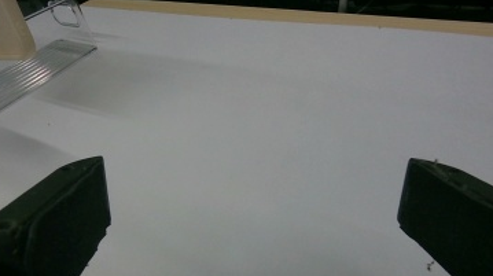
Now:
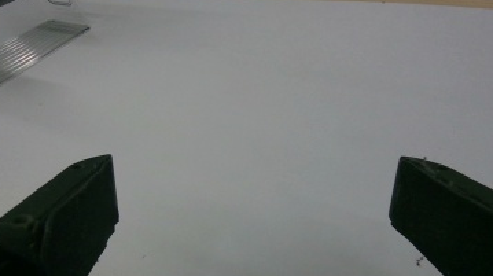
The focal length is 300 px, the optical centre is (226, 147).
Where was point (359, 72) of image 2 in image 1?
[356, 96]
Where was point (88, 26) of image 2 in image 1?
[95, 46]
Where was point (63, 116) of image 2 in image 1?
[72, 136]
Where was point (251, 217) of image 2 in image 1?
[252, 240]
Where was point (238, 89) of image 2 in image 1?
[240, 112]
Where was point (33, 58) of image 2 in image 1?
[43, 77]
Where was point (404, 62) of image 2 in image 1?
[399, 87]
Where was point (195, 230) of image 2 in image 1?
[198, 252]
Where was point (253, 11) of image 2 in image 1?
[255, 34]
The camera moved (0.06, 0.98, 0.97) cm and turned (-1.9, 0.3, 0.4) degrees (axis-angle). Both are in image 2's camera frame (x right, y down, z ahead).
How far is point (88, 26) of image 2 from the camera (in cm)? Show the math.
Match in image 1: (95, 46)
Lens distortion: small
Without the rotation = (95, 46) rotated by (1.9, -0.3, -0.4) degrees = (91, 35)
Parallax in y = 35 − 26 = 9 px, too small to triangulate
Estimated depth ≈ 40.5 cm
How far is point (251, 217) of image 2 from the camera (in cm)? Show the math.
Match in image 1: (252, 240)
Lens distortion: small
Without the rotation = (252, 240) rotated by (1.9, -0.3, -0.4) degrees = (251, 229)
Parallax in y = 229 − 217 = 12 px
Pixels from centre = 229 − 147 = 82 px
Depth = (focal length × move down − pixels from centre × move ahead) ÷ parallax = (300 × 0.98 − 82 × 0.97) ÷ 12 = (294 − 79.54) ÷ 12 = 214.46 ÷ 12 = 17.9 cm
